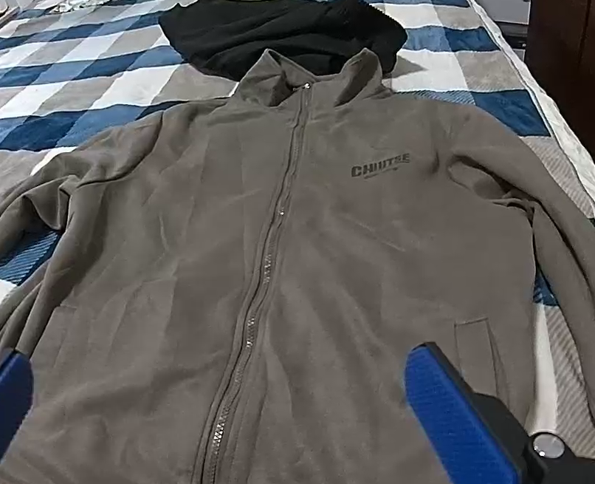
(1) Tell me the distance between the camera and the spot at (86, 329). Use a full sentence.
Solution: The spot at (86, 329) sits 415 millimetres from the camera.
(2) Figure out whether the spot at (483, 464) or the spot at (540, 10) is nearer the camera. Use a full sentence.
Solution: Between the spot at (540, 10) and the spot at (483, 464), the one more in the foreground is the spot at (483, 464).
(3) Out of the spot at (235, 109) and the spot at (551, 296), which is closer in? Use a full sentence.
Solution: Of the spot at (235, 109) and the spot at (551, 296), nearest the camera position is the spot at (551, 296).
(4) Guess how far the spot at (593, 167) is from the lens. Use a full sentence.
Solution: The camera is separated from the spot at (593, 167) by 586 millimetres.
(5) depth of the spot at (139, 150)
Use a full sentence.
Solution: The spot at (139, 150) has a depth from the camera of 615 millimetres.
(6) What distance separates the spot at (139, 150) from the spot at (540, 10)? Use a full sentence.
Solution: The distance from the spot at (139, 150) to the spot at (540, 10) is 1302 millimetres.
